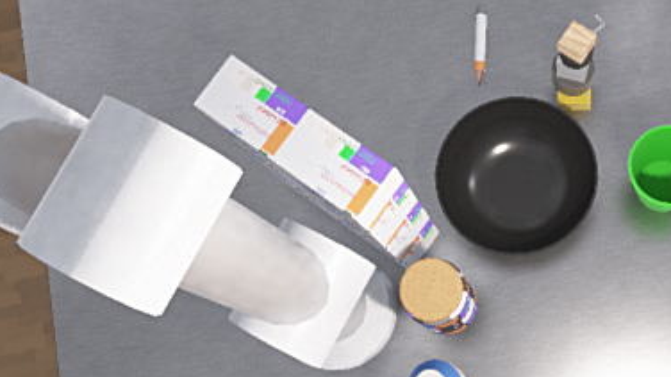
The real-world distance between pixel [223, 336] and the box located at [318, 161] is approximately 37.9 centimetres.
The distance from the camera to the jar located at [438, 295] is 105.6 centimetres.
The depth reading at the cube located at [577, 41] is 107.0 centimetres.
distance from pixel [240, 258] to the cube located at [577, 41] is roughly 44.3 centimetres
